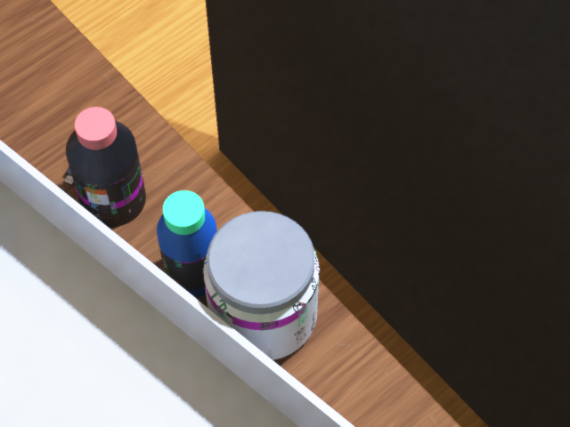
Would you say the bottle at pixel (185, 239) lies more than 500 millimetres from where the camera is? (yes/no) yes
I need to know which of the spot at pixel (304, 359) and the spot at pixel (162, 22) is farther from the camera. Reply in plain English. The spot at pixel (162, 22) is further away.
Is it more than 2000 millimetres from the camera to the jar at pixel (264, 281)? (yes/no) no
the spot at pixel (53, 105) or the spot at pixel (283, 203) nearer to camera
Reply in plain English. The spot at pixel (53, 105), it seems.
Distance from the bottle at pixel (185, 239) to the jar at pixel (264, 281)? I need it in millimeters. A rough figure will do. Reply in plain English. It's about 71 millimetres.
